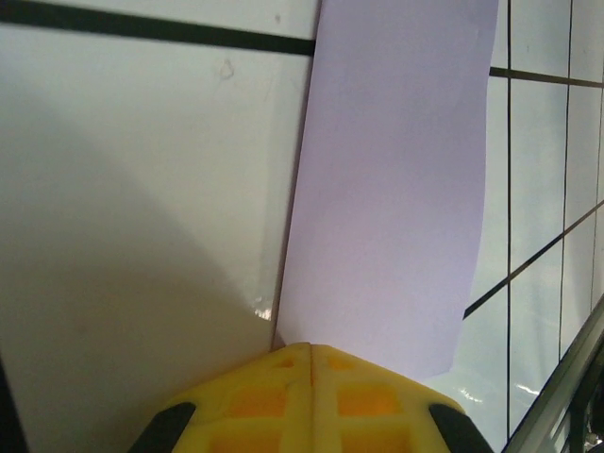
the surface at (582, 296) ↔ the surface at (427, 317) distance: 0.258 metres.
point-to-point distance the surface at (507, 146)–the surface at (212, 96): 0.155 metres.
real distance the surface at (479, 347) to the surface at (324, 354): 0.123 metres.
